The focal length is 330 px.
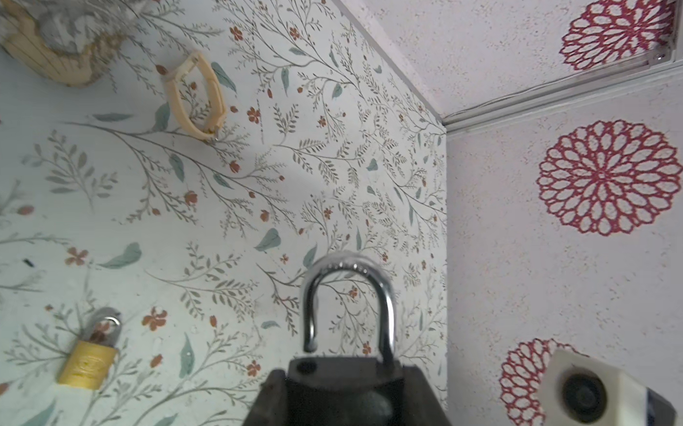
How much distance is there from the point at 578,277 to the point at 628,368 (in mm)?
139

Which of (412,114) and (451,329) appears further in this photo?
(451,329)

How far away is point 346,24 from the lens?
499 mm

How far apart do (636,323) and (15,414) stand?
0.726 meters

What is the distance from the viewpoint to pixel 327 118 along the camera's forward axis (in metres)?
0.438

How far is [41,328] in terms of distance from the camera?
0.689 feet

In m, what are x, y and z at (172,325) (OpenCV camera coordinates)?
(-0.135, 0.083, 0.268)

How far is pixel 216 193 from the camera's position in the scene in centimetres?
30.7

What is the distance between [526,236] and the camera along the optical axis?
0.645m

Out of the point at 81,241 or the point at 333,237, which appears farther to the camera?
the point at 333,237

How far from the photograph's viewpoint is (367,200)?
486 millimetres

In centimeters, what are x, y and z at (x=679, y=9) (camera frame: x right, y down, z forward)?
(49.7, -27.9, 45.8)

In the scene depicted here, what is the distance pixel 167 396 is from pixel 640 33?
0.802 meters

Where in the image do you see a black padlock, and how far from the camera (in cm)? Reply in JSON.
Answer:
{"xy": [342, 396], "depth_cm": 8.4}

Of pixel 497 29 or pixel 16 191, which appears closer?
pixel 16 191

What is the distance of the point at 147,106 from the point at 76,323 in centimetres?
15.9

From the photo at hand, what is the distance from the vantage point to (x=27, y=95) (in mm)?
213

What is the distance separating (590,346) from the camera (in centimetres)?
54.0
